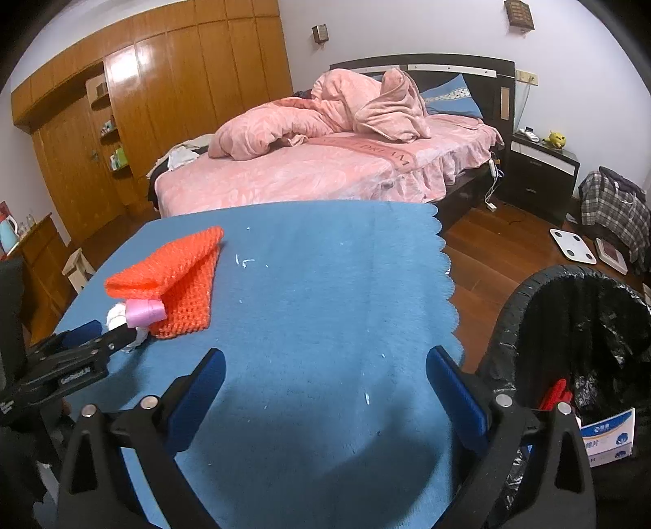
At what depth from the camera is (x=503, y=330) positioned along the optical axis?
14.5 centimetres

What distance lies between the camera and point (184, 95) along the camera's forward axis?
6.361ft

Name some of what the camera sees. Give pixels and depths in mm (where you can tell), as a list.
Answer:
- black-lined trash bin (570, 318)
- blue-and-white box (606, 438)
- white scale (572, 243)
- nightstand (541, 171)
- pink bed (325, 162): 709 mm

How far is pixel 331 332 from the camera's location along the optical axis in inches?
7.72

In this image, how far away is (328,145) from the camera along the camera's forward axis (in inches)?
33.71

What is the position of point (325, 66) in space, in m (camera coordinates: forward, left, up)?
(2.148, 0.000, 2.484)

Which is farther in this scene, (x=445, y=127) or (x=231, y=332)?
(x=445, y=127)

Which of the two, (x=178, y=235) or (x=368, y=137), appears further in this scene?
(x=368, y=137)

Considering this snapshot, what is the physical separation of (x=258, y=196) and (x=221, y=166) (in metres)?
0.474

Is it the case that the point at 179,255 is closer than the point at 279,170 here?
Yes

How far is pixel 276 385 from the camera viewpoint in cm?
16.6

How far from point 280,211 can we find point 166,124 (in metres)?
2.903

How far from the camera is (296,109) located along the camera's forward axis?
93.7cm

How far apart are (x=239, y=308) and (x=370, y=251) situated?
0.483 ft

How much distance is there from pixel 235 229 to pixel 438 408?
332mm

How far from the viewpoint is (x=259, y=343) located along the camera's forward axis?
7.70 inches

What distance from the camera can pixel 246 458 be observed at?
126mm

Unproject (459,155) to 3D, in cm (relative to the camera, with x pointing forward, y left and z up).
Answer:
(94.3, -62.3, 57.0)
